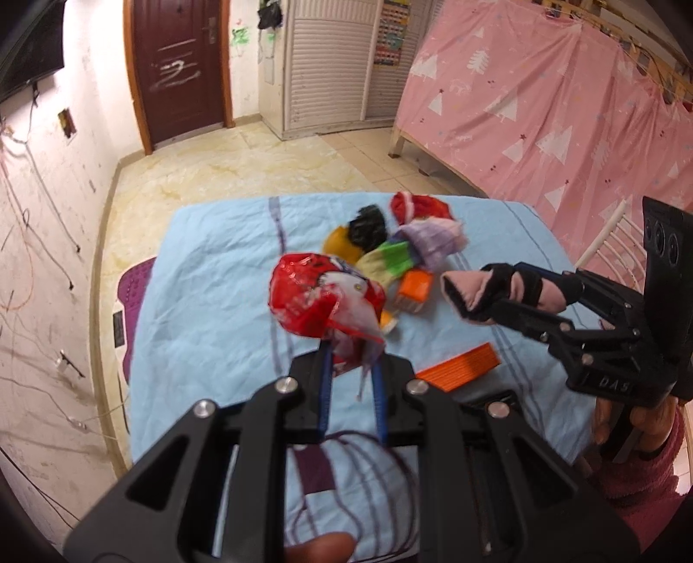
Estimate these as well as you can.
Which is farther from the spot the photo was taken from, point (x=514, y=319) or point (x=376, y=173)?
point (x=376, y=173)
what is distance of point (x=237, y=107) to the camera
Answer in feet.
6.5
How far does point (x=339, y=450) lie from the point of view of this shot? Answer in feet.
0.5
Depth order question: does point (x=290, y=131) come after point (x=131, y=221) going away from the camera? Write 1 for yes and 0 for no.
1
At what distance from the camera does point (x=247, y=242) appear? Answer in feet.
0.9
